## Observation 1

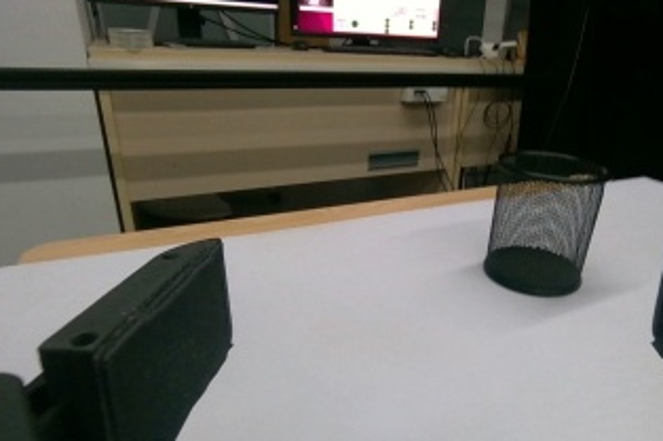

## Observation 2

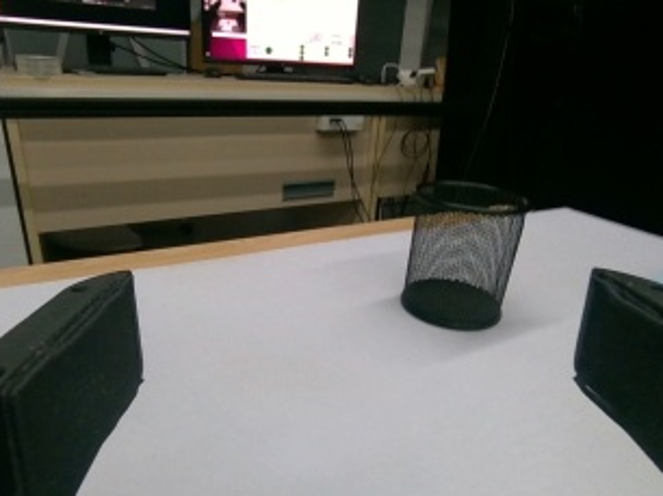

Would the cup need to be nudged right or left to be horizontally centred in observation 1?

left

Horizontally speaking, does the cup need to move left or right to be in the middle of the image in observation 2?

left

